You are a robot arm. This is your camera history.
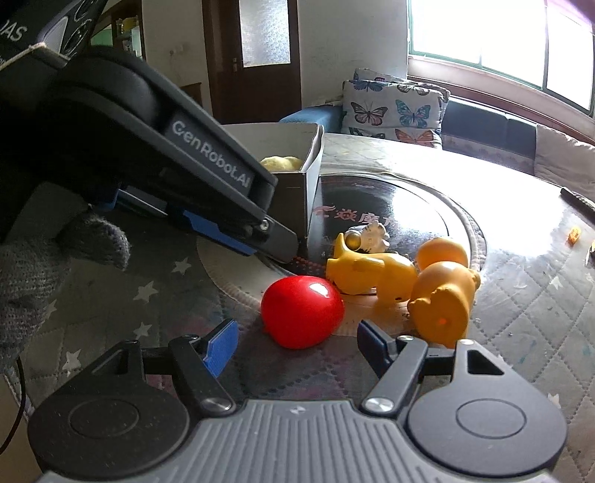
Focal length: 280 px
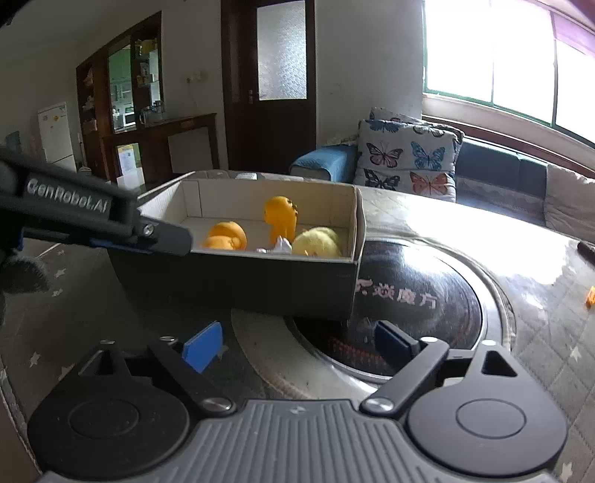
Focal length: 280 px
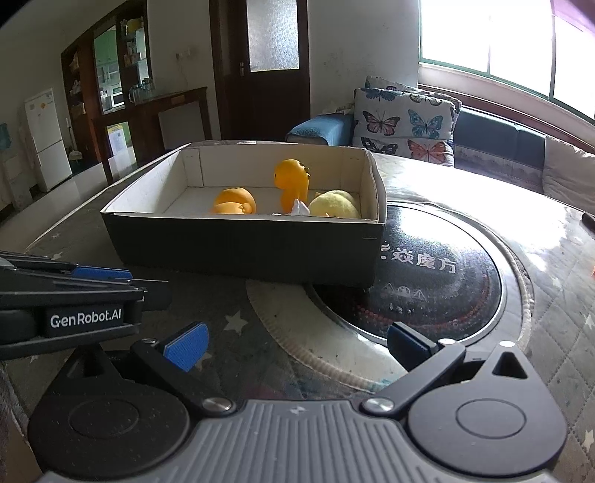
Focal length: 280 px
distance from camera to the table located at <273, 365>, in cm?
Estimated at 19 centimeters.
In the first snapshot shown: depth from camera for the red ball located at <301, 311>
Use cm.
It's about 17 centimeters away.
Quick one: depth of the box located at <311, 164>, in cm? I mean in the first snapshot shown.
Maybe 25 centimeters.
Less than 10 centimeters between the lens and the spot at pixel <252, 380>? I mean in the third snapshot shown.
nope
